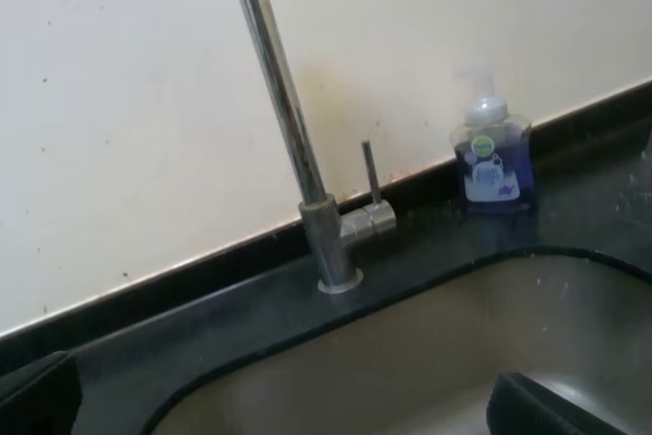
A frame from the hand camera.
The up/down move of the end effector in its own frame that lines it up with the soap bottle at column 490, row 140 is 1.9 inches down.
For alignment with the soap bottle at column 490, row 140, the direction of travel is right.
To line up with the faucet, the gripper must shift right.
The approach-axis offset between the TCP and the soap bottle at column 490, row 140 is 15.1 inches.
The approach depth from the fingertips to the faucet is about 12.0 inches.
